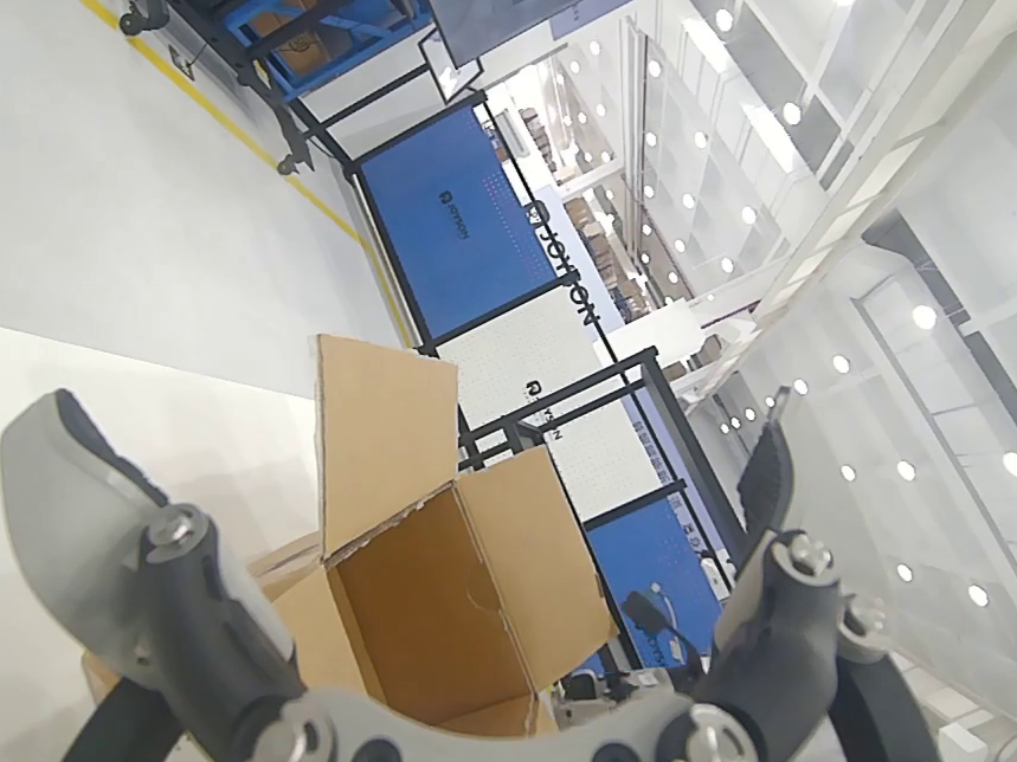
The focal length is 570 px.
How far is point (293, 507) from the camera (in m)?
0.585
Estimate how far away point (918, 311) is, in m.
5.106
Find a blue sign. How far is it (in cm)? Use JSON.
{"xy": [455, 223], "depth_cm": 365.1}
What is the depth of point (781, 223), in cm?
535.2
